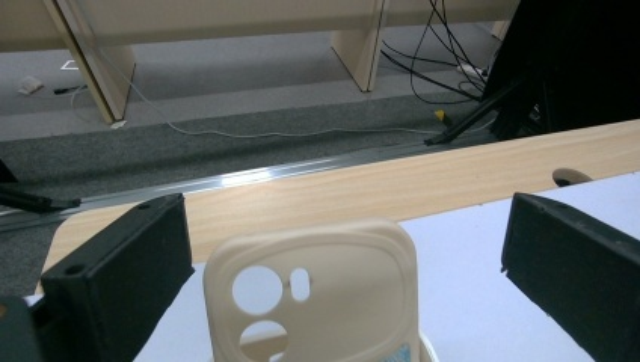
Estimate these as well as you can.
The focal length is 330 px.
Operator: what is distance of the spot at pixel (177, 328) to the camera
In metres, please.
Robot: around 0.238 m
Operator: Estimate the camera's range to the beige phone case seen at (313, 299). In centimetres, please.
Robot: around 12.5 cm
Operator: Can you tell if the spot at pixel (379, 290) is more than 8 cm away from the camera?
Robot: yes
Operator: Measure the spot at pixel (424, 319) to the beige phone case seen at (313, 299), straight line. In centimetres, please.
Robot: around 15.7 cm
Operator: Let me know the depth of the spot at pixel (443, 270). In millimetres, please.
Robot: around 275 mm
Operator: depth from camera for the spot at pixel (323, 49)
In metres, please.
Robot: around 2.042 m
